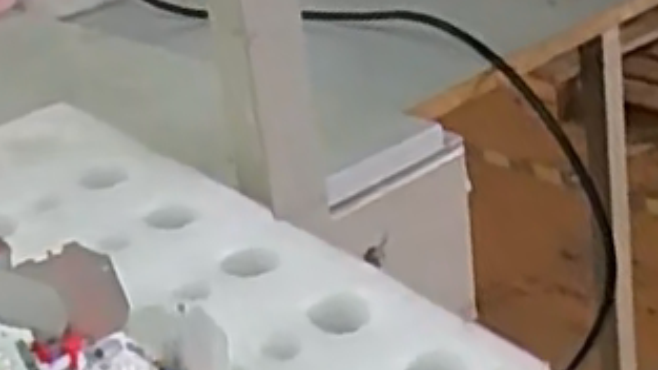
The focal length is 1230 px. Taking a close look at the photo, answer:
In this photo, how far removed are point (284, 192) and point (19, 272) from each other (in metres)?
0.20

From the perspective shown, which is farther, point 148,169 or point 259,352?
point 148,169

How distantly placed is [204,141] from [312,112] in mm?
139

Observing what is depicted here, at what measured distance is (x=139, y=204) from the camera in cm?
63.8

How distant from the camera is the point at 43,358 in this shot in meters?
0.50

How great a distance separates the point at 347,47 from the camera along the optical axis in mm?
1080

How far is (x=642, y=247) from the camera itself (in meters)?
2.24

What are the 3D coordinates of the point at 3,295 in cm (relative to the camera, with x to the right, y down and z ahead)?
(-13.9, 4.7, 52.8)

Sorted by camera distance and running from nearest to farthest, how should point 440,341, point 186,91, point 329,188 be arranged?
1. point 440,341
2. point 329,188
3. point 186,91

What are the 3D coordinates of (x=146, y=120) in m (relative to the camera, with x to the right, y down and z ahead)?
(-0.130, -0.046, 0.879)

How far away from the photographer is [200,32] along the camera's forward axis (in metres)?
1.19

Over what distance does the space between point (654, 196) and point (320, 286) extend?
2.05 m

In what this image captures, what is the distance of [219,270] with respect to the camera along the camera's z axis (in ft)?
1.92

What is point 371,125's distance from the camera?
75.3 centimetres

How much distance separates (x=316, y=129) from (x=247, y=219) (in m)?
0.11

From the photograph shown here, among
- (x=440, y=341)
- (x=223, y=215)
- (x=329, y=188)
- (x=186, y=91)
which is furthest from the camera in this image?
(x=186, y=91)

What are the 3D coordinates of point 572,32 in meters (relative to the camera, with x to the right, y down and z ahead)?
(0.204, -0.127, 1.023)

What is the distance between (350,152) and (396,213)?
59 mm

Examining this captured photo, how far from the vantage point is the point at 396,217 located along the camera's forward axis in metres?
0.78

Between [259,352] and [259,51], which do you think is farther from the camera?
[259,51]

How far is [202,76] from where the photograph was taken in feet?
2.96

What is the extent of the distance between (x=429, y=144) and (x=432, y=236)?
0.06 metres

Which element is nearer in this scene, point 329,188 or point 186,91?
point 329,188
